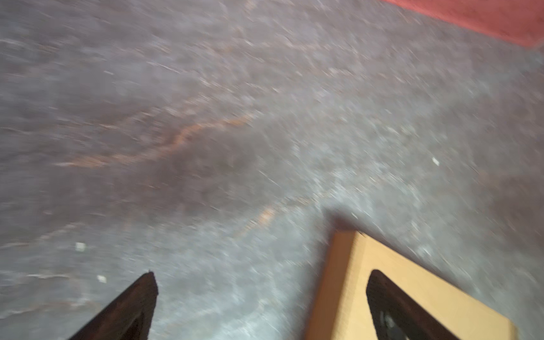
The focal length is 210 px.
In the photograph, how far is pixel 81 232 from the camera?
16.7 centimetres

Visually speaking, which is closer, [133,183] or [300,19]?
[133,183]

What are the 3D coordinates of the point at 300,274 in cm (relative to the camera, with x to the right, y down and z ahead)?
(2.7, 9.6, 22.0)

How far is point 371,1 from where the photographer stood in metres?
0.373

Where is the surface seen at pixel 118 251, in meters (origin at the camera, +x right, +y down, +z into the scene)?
(-0.126, 0.062, 0.173)

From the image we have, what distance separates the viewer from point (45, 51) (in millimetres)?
186

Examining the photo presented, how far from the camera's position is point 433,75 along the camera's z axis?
380 millimetres

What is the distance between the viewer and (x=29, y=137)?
16.8 centimetres

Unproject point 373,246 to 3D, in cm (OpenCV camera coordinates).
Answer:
(9.2, 6.5, 20.6)

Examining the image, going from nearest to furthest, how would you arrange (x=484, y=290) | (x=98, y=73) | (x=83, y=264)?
1. (x=83, y=264)
2. (x=98, y=73)
3. (x=484, y=290)

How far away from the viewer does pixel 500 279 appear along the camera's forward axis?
0.313 metres

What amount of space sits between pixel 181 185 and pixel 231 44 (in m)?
0.171

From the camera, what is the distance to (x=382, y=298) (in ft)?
0.287

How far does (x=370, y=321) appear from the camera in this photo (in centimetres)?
18.9

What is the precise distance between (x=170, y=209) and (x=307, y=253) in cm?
14.1

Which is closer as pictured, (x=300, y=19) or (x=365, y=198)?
(x=365, y=198)

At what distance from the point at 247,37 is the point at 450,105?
1.160ft

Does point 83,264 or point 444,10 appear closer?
point 83,264

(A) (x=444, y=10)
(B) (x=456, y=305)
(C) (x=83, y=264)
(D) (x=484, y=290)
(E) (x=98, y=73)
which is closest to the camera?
(C) (x=83, y=264)

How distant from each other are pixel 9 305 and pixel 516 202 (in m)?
0.615

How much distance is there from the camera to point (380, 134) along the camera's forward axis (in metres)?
0.304

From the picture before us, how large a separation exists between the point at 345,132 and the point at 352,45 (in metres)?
0.144

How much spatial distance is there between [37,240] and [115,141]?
89 mm
